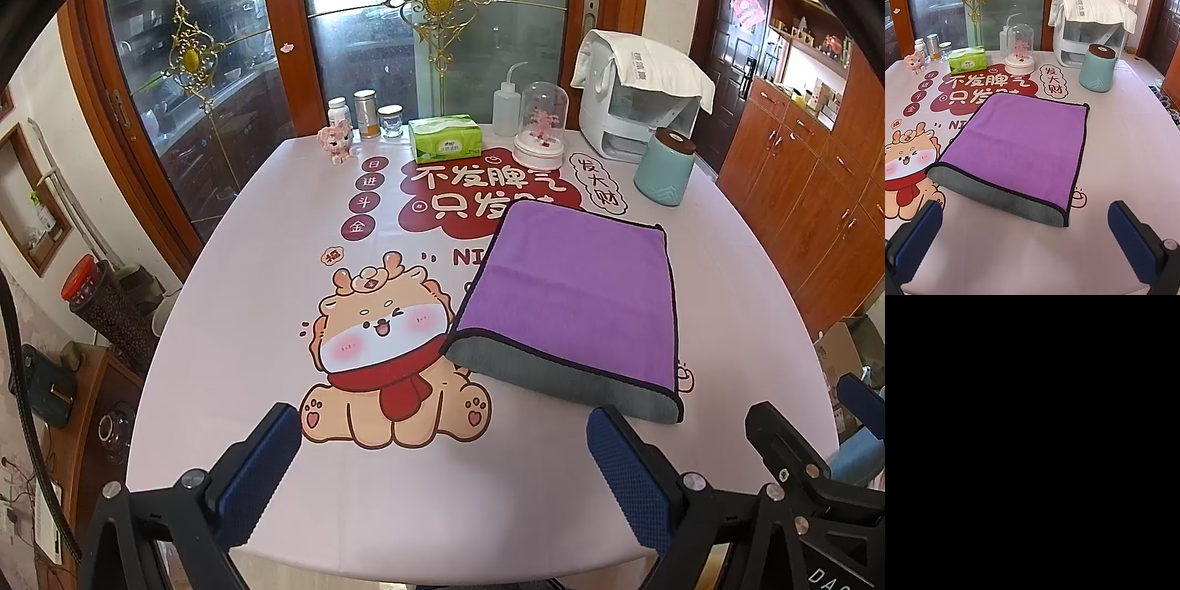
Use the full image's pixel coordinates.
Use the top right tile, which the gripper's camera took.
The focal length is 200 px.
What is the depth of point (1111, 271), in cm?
27.0
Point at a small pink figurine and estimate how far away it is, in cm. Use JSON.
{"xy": [914, 62], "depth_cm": 64.1}
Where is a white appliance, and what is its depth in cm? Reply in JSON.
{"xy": [1089, 33], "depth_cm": 61.4}
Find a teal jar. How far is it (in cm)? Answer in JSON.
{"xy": [1097, 69], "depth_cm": 55.1}
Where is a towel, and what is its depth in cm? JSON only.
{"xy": [1020, 147], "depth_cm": 44.2}
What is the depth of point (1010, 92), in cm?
58.7
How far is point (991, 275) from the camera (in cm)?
26.9
